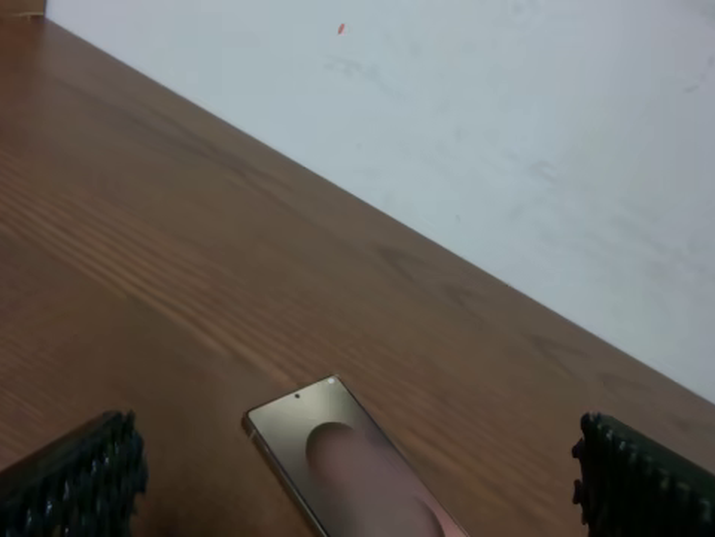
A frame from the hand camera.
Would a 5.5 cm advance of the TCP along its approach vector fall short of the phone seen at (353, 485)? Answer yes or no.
yes

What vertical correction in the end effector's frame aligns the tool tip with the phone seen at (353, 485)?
down 15.8 cm

